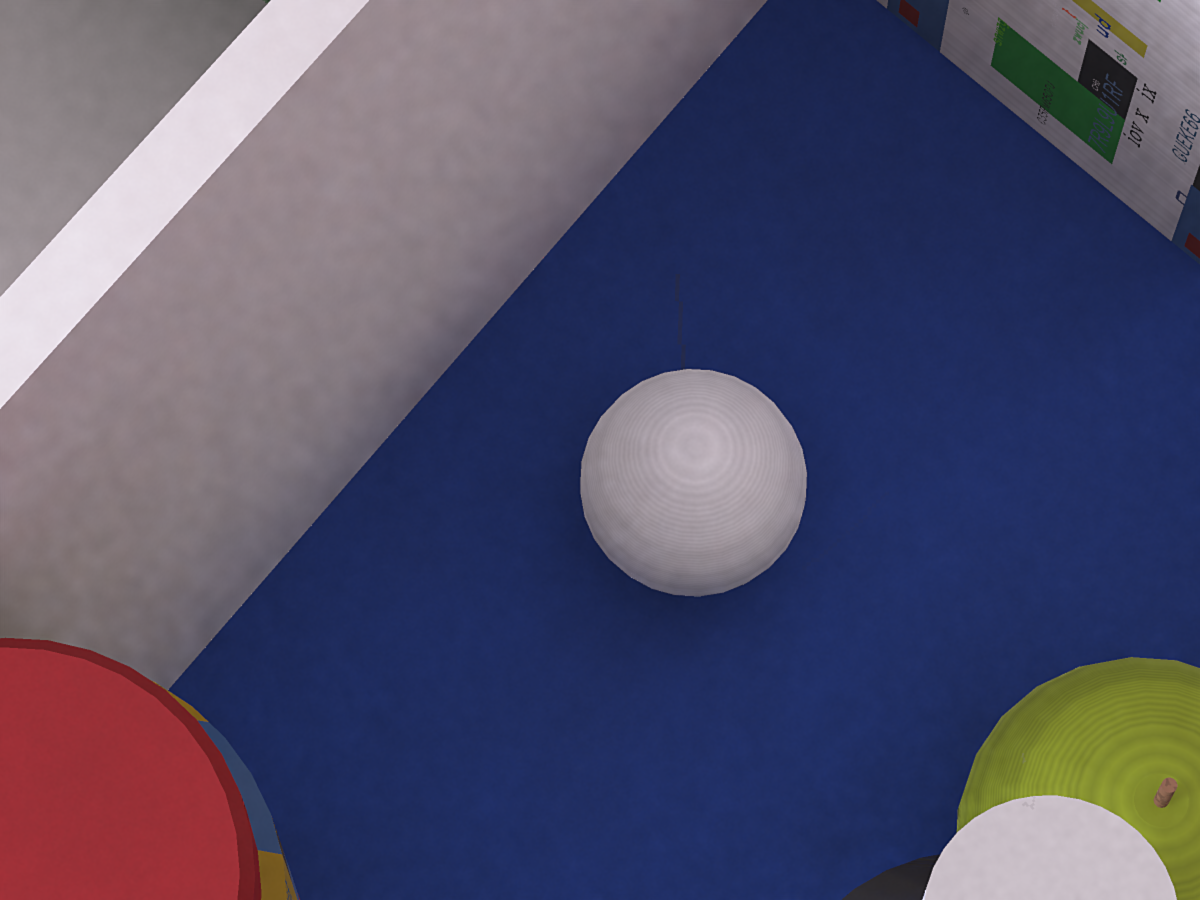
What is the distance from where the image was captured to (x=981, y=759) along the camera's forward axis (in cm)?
68.2

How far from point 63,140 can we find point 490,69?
13.3 cm

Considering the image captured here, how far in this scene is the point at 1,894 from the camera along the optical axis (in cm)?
57.1

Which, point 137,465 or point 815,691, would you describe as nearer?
point 137,465

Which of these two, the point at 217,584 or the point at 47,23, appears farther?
the point at 47,23

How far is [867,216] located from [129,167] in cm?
21.4

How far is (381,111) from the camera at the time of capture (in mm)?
617

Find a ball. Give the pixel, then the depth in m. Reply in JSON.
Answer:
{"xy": [693, 482], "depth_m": 0.695}

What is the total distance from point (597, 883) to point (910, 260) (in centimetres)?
13.0

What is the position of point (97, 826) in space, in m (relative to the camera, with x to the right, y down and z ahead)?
(-0.071, 0.053, 0.574)

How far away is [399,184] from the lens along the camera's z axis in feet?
2.127

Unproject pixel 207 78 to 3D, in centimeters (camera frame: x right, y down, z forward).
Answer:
(-5.6, -5.3, 57.7)

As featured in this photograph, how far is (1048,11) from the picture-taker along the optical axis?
0.713 metres

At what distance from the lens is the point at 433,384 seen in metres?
0.742

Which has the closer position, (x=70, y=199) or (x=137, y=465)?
(x=137, y=465)

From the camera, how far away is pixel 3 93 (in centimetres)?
75.8

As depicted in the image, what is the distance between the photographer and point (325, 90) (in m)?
0.590

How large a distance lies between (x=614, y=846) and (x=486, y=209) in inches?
4.49
